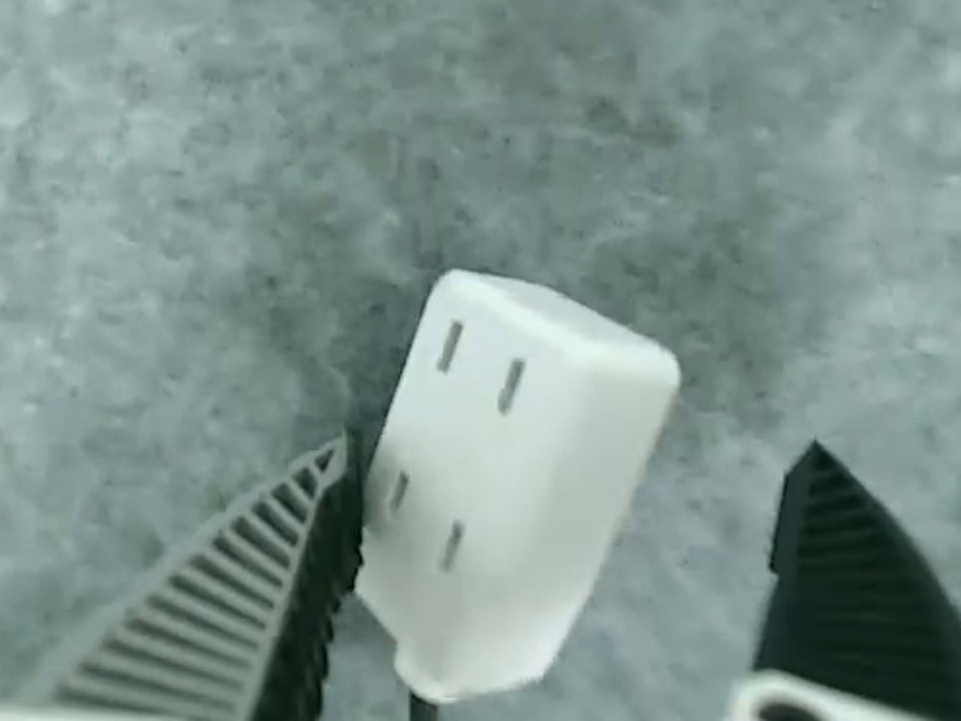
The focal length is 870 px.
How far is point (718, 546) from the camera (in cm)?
14.0
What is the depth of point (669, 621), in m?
0.140
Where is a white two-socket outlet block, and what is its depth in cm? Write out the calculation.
Position in the image: (530, 403)
Endpoints: (377, 448), (609, 544)
Apparent size = sqrt((609 - 377)^2 + (544 - 448)^2) = 251 px
Actual size: about 3.1 cm
Depth = focal length * actual size / apparent size = 870 * 3.1 / 251 = 10.7 cm
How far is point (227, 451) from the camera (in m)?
0.122
